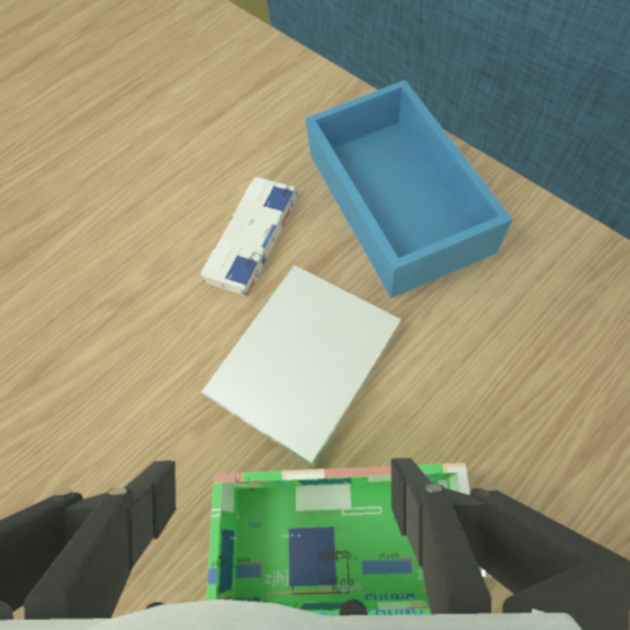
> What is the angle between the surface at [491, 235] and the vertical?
0 deg
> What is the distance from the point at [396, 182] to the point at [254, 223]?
9.3cm
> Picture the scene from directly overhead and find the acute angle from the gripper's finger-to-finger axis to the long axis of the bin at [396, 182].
68 deg
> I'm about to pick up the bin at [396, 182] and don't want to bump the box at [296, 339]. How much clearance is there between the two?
1.3cm
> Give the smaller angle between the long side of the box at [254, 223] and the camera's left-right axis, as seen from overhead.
68 deg
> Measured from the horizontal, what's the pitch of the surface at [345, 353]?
0 deg
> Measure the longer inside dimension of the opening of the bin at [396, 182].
11.0cm
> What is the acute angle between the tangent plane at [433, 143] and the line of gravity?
0 deg
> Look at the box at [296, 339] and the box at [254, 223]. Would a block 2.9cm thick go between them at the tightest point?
no
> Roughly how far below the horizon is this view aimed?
64 deg
